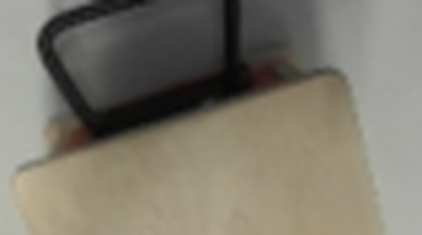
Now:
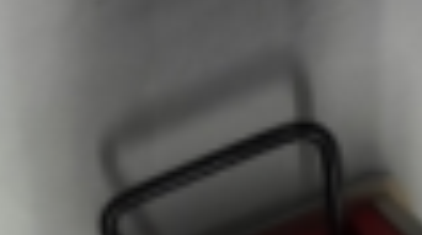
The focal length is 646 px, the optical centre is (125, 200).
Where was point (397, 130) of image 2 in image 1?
[300, 8]
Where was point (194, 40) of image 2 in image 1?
out of view
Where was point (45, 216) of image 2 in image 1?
out of view
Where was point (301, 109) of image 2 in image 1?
out of view
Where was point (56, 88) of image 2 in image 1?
out of view
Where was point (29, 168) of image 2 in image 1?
out of view
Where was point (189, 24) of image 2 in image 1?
out of view
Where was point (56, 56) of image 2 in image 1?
out of view
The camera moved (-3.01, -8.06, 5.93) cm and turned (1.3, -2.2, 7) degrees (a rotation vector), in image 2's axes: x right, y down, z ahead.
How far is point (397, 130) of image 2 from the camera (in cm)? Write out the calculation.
Match in image 1: (300, 8)
Lens distortion: small
With the camera's turn undone = (300, 8) rotated by (-1.3, 2.2, -7) degrees = (302, 0)
Shift in y = 0 − 130 = -130 px
Pixels from centre = 0 − 200 = -200 px
Depth = (focal length × move down − pixels from centre × move ahead) / shift = (646 × (-8.06) − (-200) × 5.93) / (-130) = (-5206.76 − (-1186)) / (-130) = -4020.76 / (-130) = 30.9 cm
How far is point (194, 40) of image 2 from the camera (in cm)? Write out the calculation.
Match in image 1: out of view, so can't triangulate
Estimated depth ≈ 29.9 cm
